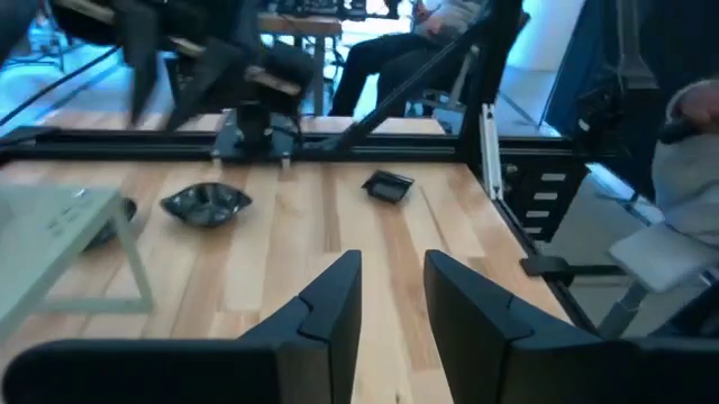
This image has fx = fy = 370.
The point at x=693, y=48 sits 1726 mm from the camera.
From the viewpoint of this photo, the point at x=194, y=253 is 417 mm away.
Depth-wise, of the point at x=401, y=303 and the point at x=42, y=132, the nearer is the point at x=401, y=303.
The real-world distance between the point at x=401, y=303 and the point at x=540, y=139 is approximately 481 mm.
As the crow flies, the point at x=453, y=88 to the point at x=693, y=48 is 1146 mm.
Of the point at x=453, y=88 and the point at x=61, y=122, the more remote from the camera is the point at x=453, y=88.
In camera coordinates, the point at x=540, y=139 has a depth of 684 mm.
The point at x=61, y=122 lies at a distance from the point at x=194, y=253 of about 457 mm.
